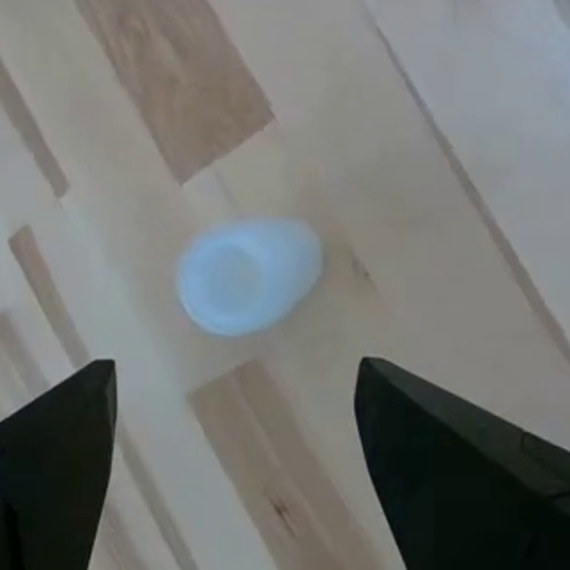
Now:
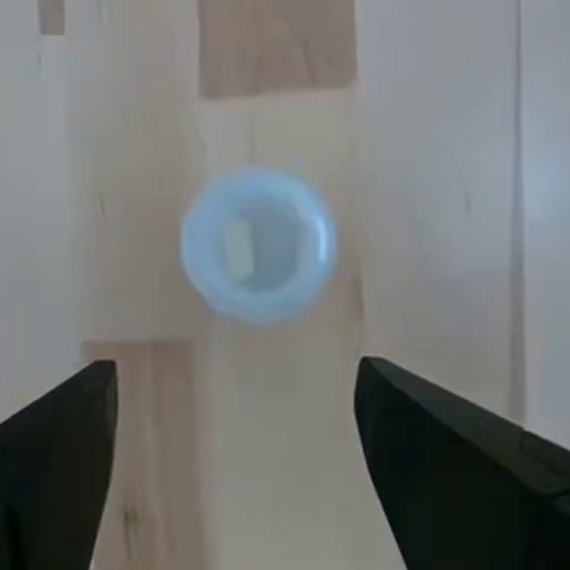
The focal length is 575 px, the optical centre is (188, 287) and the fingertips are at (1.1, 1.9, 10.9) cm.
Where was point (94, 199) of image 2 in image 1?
[143, 289]
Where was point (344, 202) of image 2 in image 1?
[315, 208]
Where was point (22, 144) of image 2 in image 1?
[80, 277]
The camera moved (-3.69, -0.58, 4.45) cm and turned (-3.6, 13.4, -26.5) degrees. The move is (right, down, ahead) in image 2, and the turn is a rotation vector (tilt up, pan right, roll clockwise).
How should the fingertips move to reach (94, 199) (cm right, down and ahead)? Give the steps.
Same point in image 1: (143, 289)
Lens distortion: small
Corrected for the turn = (143, 289) rotated by (3.6, -13.4, 26.5) degrees = (20, 200)
Disparity in x = 20 − 94 = -74 px
Pixels from centre = 20 − 188 = -168 px
Depth = (focal length × move right − pixels from centre × move ahead) ÷ disparity = (575 × (-3.69) − (-168) × 4.45) ÷ (-74) = (-2121.75 − (-747.6)) ÷ (-74) = -1374.15 ÷ (-74) = 18.6 cm
Right of the camera = (x − centre x) × depth ÷ focal length = (94 − 188) × 18.6 ÷ 575 = -3.0 cm
Down from the camera = (y − centre y) × depth ÷ focal length = (199 − 287) × 18.6 ÷ 575 = -2.8 cm
Offset = (right, down, depth) − fingertips = (-3.0, -2.8, 18.6) − (1.1, 1.9, 10.9) = (-4.1, -4.7, 7.7) cm
Between the fingers? no
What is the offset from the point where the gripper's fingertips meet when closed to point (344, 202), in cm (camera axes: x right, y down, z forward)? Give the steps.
Same point in image 1: (315, 208)
Lens distortion: small
Corrected for the turn = (315, 208) rotated by (3.6, -13.4, 26.5) degrees = (213, 208)
Disparity in x = 213 − 344 = -131 px
Pixels from centre = 213 − 188 = 25 px
Depth = (focal length × move right − pixels from centre × move ahead) ÷ disparity = (575 × (-3.69) − 25 × 4.45) ÷ (-131) = (-2121.75 − 111.25) ÷ (-131) = -2233 ÷ (-131) = 17.0 cm
Right of the camera = (x − centre x) × depth ÷ focal length = (344 − 188) × 17.0 ÷ 575 = 4.6 cm
Down from the camera = (y − centre y) × depth ÷ focal length = (202 − 287) × 17.0 ÷ 575 = -2.5 cm
Offset = (right, down, depth) − fingertips = (4.6, -2.5, 17.0) − (1.1, 1.9, 10.9) = (3.5, -4.4, 6.1) cm
Between the fingers? no
